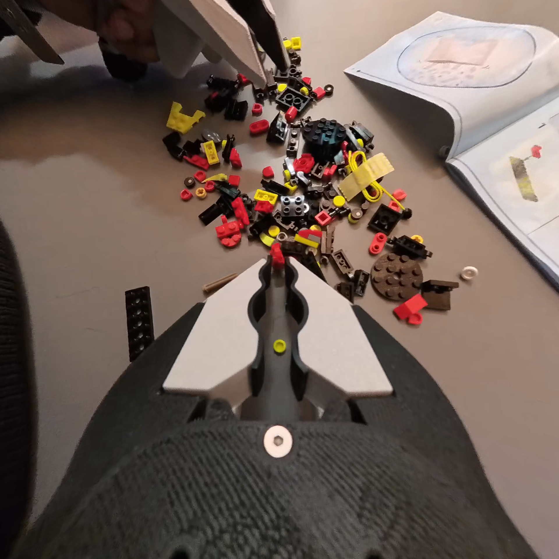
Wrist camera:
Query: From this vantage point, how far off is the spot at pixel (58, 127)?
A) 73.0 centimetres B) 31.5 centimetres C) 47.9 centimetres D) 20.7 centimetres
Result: D
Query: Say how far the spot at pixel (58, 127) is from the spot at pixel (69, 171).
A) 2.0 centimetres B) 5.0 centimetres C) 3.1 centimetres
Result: B
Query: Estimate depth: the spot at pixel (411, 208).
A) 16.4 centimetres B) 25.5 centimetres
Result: A
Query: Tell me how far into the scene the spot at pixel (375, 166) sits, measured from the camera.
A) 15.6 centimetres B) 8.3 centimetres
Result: A
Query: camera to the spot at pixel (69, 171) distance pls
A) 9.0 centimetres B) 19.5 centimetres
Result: B
